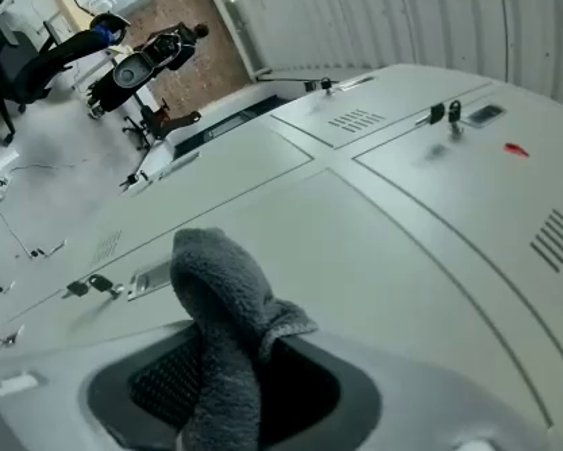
The spot at pixel (196, 162) or the cloth at (226, 346): which one is nearer the camera?
the cloth at (226, 346)
is the spot at pixel (282, 60) further away than 600 centimeters from cam
Return a boolean.
false
which of the door at (398, 266) and the spot at pixel (76, 208) does the camera see from farther away
the spot at pixel (76, 208)
Please report the distance between the lens and the spot at pixel (350, 251).
15.0 centimeters
Need depth of the spot at pixel (409, 254) from the camera.
13.5 centimeters
What's the distance from my viewpoint to the spot at pixel (419, 165)?
18.9 centimeters
